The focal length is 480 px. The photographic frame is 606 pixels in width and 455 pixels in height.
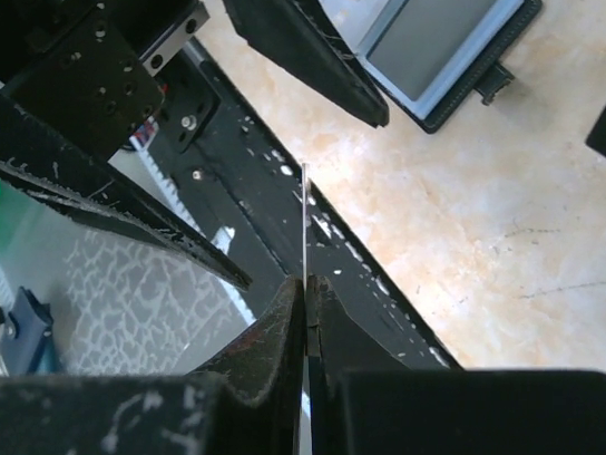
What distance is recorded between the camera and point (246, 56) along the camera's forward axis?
1.394 feet

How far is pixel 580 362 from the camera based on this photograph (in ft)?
0.927

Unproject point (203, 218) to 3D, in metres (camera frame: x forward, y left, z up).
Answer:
(0.458, 0.093, 0.009)

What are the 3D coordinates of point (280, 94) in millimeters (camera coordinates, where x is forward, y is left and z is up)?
(405, 19, 112)

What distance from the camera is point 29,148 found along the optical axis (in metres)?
0.125

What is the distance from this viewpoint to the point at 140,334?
0.523 metres

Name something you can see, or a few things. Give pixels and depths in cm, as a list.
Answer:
- black card holder (430, 23): 31.3 cm

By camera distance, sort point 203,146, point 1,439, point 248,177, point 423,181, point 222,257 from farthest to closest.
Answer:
point 203,146
point 248,177
point 423,181
point 222,257
point 1,439

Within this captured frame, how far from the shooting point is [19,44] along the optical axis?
14.6cm

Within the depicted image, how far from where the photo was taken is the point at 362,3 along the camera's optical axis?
0.342 metres

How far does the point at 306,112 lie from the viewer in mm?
390

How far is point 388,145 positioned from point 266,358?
0.286 metres

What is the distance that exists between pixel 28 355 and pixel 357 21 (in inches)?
21.34

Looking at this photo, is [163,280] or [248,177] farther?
[163,280]

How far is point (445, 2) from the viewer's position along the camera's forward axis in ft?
1.004

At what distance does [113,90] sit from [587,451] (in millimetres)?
176

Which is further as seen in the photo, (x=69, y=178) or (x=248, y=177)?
(x=248, y=177)

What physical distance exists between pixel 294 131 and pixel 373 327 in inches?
6.69
